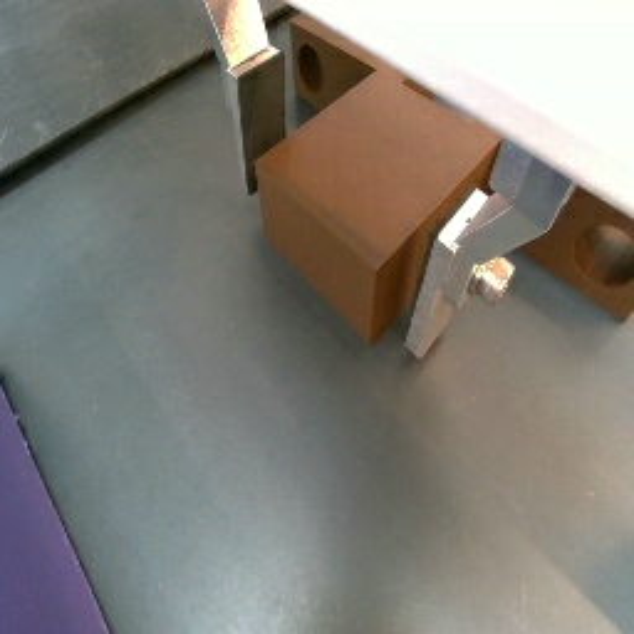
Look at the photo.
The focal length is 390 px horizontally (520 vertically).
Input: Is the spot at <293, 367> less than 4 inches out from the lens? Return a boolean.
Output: false
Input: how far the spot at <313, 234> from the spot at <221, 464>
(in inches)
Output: 2.5
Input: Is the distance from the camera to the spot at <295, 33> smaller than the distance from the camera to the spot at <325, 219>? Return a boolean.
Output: false
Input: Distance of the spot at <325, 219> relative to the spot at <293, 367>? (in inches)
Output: 1.6
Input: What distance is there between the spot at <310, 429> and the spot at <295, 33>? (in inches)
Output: 6.2
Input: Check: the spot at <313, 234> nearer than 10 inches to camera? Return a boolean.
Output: true
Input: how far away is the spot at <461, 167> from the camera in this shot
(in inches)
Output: 5.4
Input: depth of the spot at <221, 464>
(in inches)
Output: 4.8
